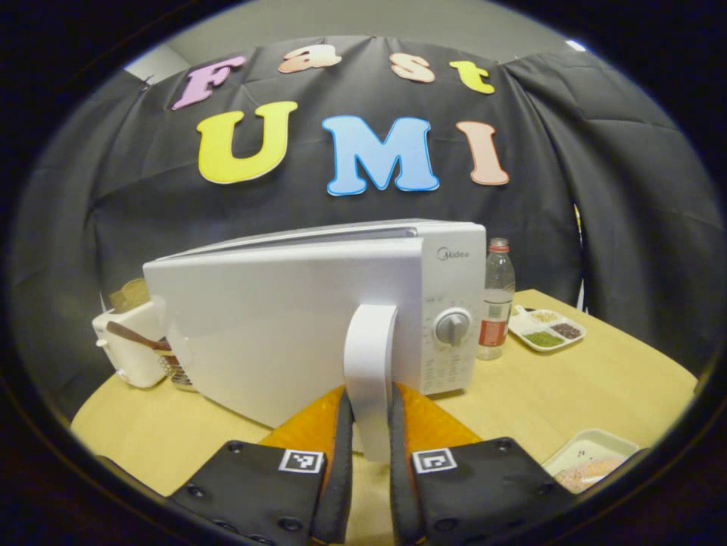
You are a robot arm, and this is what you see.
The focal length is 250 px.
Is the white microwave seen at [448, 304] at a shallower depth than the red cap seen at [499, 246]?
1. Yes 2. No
1
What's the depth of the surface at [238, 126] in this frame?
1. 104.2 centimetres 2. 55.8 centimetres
2
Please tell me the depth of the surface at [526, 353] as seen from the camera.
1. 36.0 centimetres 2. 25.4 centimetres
1
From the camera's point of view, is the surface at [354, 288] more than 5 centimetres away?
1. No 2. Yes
2
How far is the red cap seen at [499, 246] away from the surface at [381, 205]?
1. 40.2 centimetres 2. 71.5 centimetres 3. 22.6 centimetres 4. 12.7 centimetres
1
